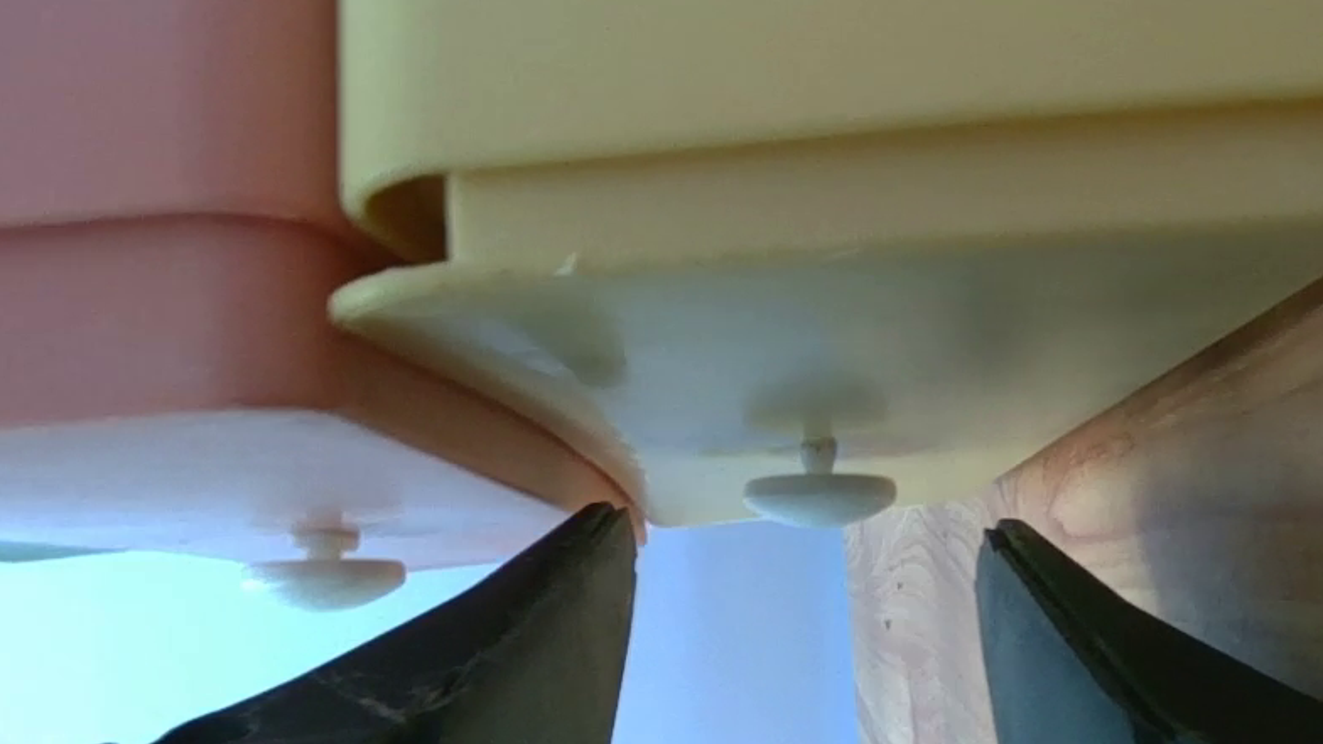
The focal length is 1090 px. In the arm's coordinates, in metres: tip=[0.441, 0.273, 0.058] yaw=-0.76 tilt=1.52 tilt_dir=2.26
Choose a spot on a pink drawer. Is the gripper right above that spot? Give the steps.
Pink drawer: at (21, 398)
Where the gripper would land: (800, 544)
Gap right in the image ≈ 0.044 m, after correcting for the viewing angle (in raw pixels, the point is left of the landing spot)
Gap up in the image ≈ 0.071 m
Image right, in the arm's axes = (cos(yaw), sin(yaw)) = (cos(-0.76), sin(-0.76)) = (0.725, -0.689)
Image up, in the arm's axes = (-sin(yaw), cos(yaw)) = (0.689, 0.725)
Move = gap right * image right + gap up * image up = 0.044 * (0.725, -0.689) + 0.071 * (0.689, 0.725) = (0.081, 0.021) m
Target = tip + move = (0.441, 0.273) + (0.081, 0.021) = (0.522, 0.294) m
Distance to move = sqrt(0.081^2 + 0.021^2) = 0.084 m
Lined up (within 0.02 m)? 0.084 >= 0.02, so no
